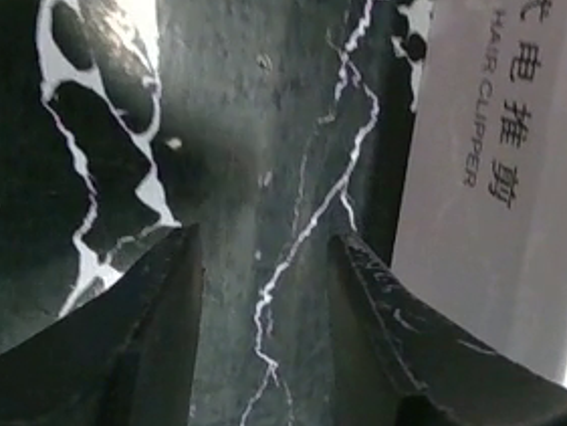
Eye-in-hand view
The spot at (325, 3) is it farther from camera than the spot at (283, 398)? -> No.
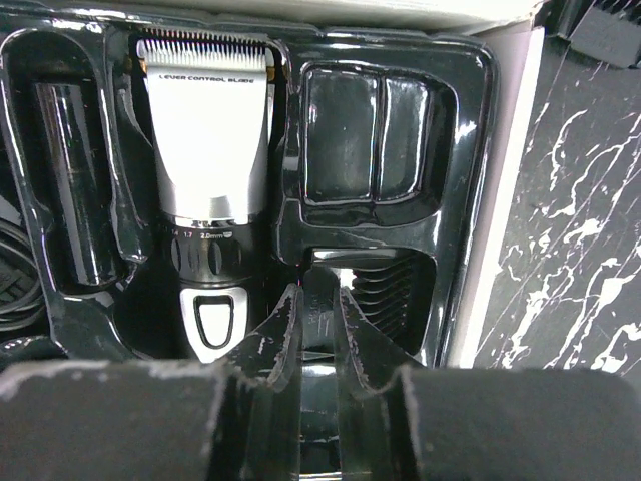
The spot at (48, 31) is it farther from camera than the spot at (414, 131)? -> No.
